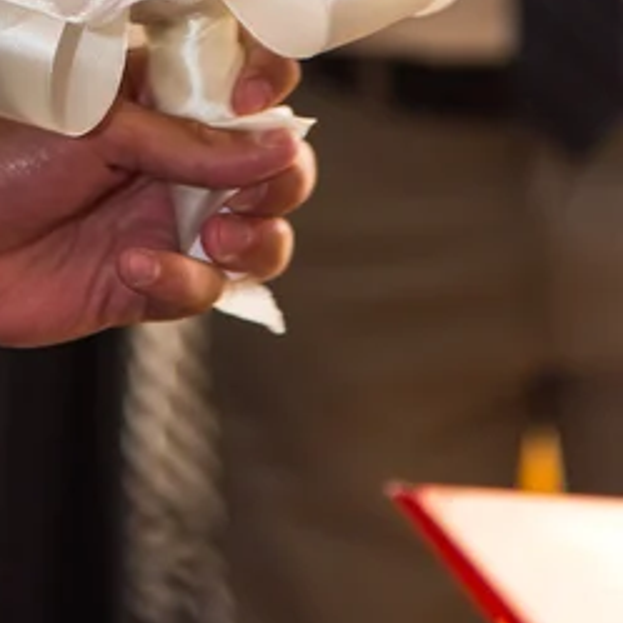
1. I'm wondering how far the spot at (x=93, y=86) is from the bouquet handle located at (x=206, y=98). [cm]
8.1 cm.
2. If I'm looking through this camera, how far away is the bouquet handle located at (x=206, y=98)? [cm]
101.3 cm.
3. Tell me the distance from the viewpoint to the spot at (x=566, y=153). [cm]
142.3 cm.
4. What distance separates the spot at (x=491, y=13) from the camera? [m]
1.419 m.
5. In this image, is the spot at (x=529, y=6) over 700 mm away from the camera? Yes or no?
Yes.
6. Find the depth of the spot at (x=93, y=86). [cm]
94.4 cm.
